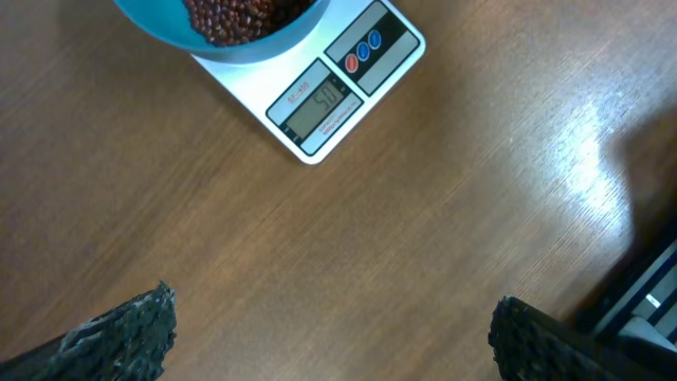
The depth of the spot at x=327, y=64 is 29.6 cm.
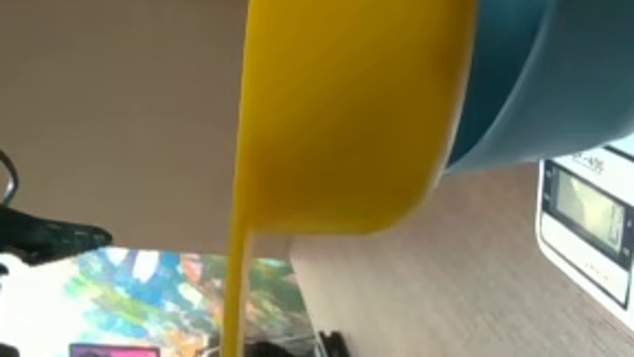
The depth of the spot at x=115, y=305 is 281.7 cm.
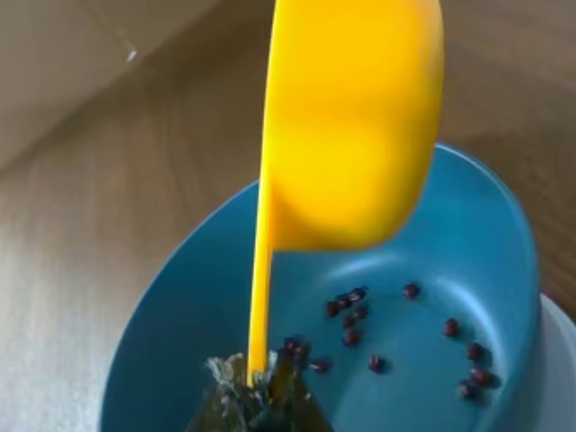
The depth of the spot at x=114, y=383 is 22.5 cm.
